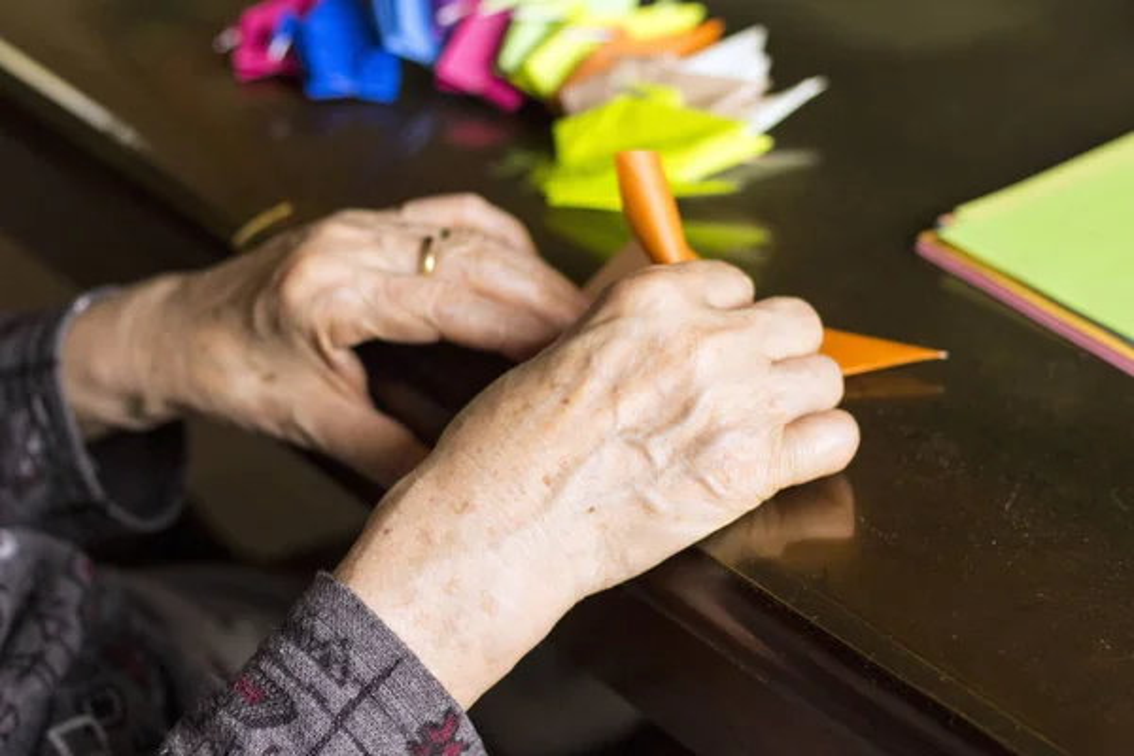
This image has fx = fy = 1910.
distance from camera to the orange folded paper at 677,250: 53.2 cm
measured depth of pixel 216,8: 71.9 cm
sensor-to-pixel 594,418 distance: 48.0 cm
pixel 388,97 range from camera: 66.2 cm
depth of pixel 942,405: 51.3 cm
